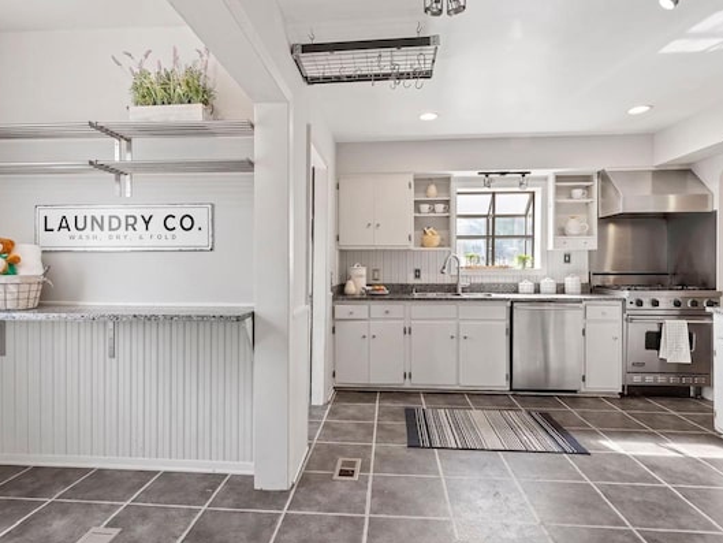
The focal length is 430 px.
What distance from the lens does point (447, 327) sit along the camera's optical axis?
413cm

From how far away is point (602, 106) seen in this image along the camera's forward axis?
352 centimetres

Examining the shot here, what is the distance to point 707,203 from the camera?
402 cm

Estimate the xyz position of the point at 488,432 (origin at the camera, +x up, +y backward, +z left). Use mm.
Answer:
(-1168, -3111, -919)

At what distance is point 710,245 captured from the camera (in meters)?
4.06

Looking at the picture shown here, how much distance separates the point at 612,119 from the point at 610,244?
1.38m

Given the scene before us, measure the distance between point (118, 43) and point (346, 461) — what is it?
9.37 feet

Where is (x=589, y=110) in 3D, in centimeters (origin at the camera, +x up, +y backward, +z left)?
(136, -361, -192)

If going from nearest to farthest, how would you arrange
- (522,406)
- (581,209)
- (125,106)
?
1. (125,106)
2. (522,406)
3. (581,209)

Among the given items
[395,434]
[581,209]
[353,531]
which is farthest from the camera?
[581,209]

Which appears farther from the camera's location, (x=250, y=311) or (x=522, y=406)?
(x=522, y=406)

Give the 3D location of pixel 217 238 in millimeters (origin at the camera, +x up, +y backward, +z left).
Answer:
(192, -2515, 843)

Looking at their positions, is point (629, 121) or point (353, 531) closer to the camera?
point (353, 531)

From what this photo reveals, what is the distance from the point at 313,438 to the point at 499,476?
125 centimetres

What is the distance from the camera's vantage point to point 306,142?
2872mm

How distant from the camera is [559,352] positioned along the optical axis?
13.3 feet

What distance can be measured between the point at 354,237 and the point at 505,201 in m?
1.80

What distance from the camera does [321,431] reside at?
314cm

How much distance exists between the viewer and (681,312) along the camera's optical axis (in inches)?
156

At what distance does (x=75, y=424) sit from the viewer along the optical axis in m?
2.54

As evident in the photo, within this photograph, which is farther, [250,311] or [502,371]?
[502,371]

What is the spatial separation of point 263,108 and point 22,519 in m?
2.32

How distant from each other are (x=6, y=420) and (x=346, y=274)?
3053 millimetres
